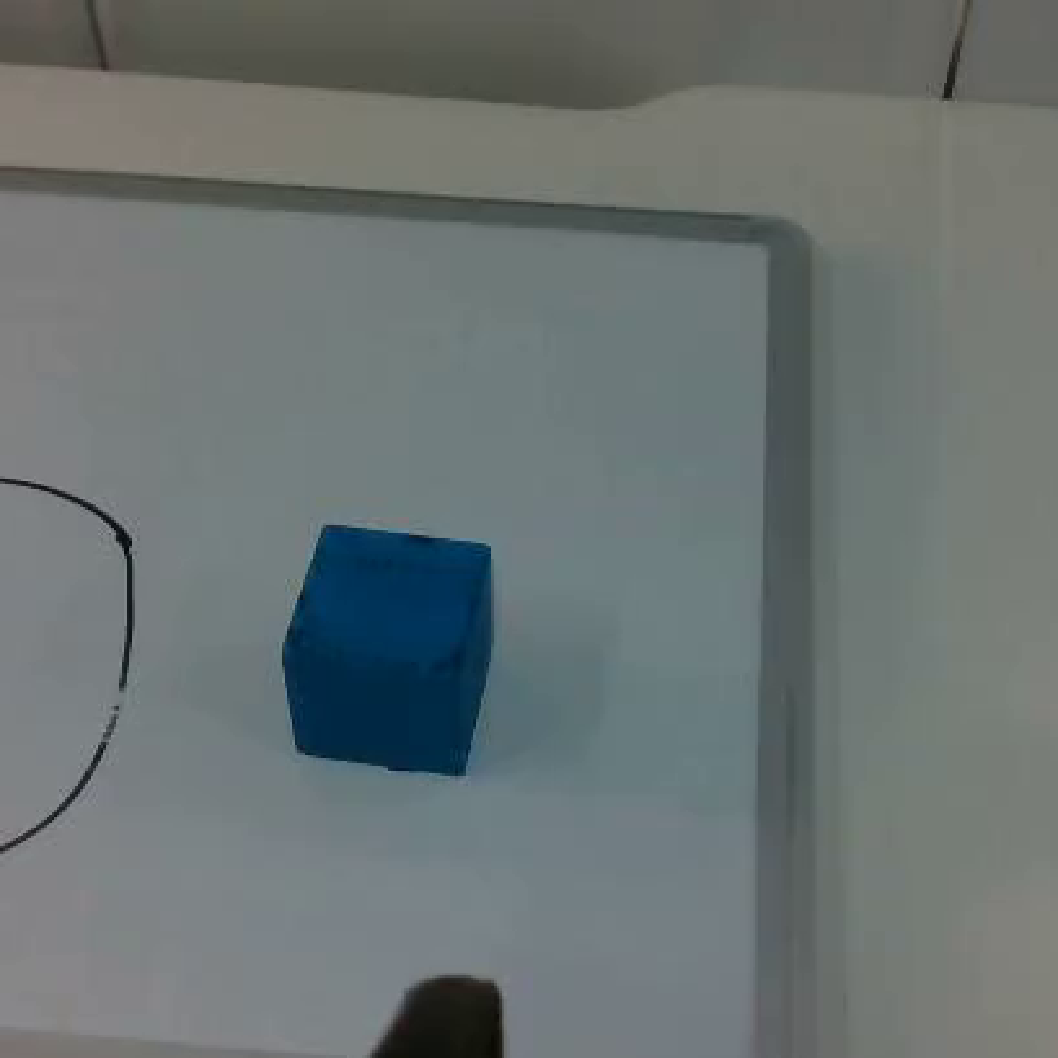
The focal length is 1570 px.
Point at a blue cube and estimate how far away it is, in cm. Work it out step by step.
Position in the image: (386, 647)
Endpoints: (372, 760), (402, 535)
Apparent span = sqrt((402 - 372)^2 + (760 - 535)^2) = 227 px
Actual span ≈ 6.5 cm
Depth = focal length * actual span / apparent span = 1570 * 6.5 / 227 = 45.0 cm
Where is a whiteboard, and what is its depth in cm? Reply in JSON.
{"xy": [99, 412], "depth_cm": 55.3}
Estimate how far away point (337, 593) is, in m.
0.43
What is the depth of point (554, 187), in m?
0.65
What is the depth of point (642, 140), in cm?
67.3
